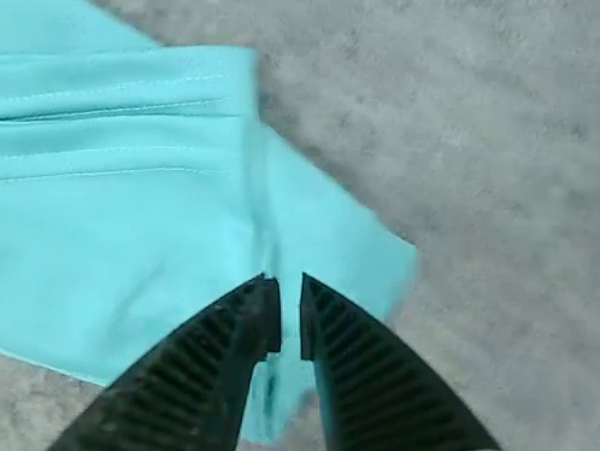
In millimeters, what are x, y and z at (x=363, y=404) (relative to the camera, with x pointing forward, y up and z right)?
(92, -30, 11)

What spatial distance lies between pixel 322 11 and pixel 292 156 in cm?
4.7

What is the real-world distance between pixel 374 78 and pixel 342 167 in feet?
0.102

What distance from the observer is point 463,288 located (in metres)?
0.210

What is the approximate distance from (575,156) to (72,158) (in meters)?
0.176

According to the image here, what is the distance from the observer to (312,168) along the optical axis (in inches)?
7.36

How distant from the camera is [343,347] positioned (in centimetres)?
10.7

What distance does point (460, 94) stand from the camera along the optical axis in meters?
0.190

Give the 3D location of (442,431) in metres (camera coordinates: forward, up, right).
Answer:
(0.085, -0.032, 0.022)

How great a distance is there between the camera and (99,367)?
19.4cm

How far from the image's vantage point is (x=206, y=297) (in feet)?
0.622

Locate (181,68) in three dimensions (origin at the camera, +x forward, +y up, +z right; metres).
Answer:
(0.172, 0.049, -0.037)

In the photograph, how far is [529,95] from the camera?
19.4 cm

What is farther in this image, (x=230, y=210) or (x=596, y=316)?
(x=596, y=316)

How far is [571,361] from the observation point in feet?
0.747

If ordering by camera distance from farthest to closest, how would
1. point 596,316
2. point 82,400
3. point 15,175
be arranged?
point 596,316, point 82,400, point 15,175

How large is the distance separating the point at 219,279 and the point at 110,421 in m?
0.101

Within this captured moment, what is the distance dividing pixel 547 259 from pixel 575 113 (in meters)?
0.055

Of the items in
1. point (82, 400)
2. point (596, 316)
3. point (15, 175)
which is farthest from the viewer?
point (596, 316)

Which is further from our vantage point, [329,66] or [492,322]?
[492,322]

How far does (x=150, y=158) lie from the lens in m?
0.178

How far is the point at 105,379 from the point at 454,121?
15.4 cm
